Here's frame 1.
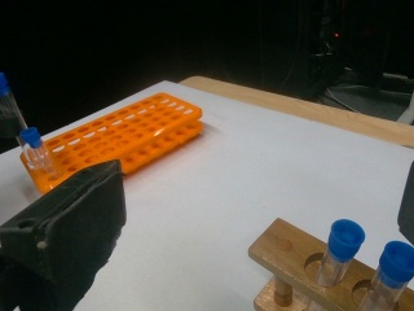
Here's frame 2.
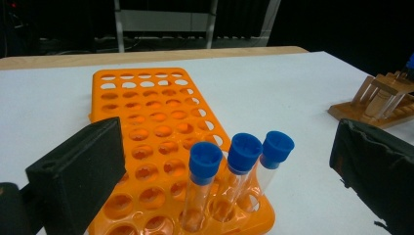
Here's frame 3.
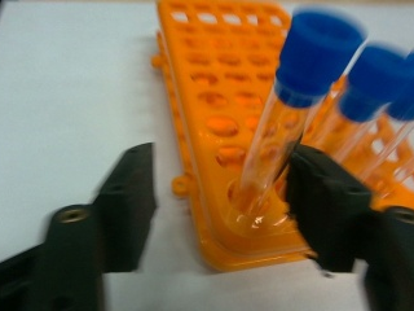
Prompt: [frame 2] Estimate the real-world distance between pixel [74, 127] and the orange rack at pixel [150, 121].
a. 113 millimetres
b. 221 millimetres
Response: a

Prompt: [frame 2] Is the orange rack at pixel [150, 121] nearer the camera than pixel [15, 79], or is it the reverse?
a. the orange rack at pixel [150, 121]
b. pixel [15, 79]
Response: a

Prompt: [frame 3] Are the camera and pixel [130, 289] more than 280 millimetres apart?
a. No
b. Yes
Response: a

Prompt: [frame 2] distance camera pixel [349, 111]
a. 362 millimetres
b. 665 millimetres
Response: a

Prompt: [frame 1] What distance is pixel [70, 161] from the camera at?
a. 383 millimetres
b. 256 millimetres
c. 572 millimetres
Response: a

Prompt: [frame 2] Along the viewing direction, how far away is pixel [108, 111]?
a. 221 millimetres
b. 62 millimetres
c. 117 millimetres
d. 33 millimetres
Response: a

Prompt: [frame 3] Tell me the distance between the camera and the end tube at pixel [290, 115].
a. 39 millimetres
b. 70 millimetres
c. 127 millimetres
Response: b

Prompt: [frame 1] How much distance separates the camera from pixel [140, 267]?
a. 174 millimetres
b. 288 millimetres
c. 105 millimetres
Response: b

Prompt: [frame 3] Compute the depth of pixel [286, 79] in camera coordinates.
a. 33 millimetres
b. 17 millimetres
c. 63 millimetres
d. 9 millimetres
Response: c

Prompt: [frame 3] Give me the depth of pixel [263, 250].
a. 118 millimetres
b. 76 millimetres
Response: a

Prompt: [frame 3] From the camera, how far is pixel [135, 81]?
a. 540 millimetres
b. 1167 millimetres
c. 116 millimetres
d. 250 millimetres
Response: d

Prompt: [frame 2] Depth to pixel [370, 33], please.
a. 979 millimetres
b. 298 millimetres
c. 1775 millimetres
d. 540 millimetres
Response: a

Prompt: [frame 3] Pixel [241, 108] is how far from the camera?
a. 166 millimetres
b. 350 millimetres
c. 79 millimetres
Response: a

